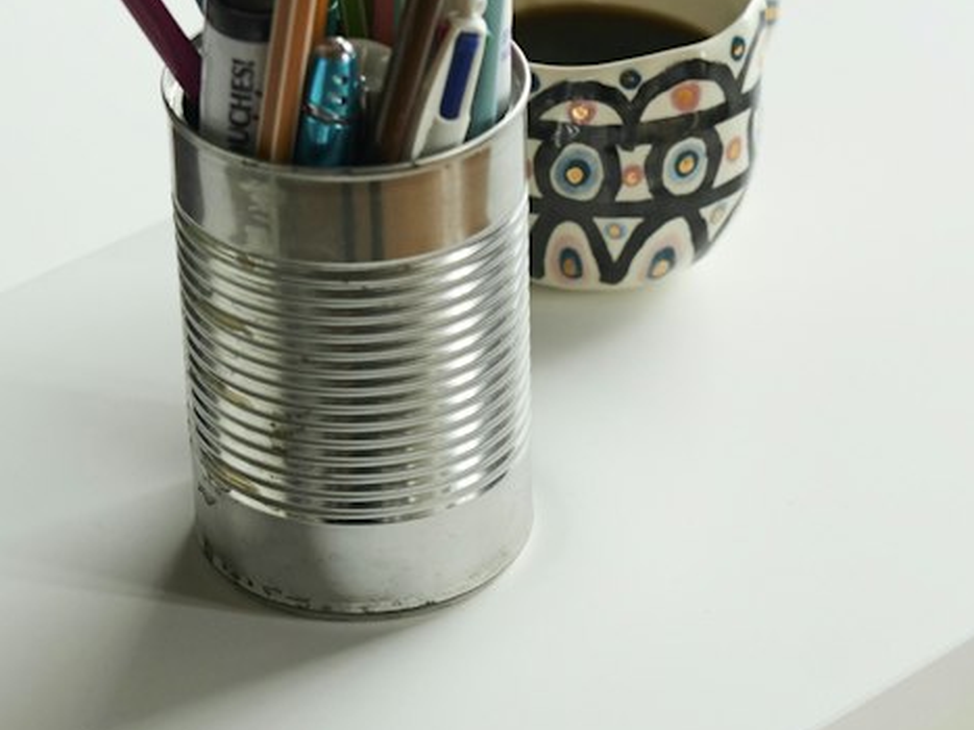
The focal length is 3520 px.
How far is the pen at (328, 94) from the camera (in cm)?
87.8
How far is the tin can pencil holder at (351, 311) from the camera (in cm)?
90.8
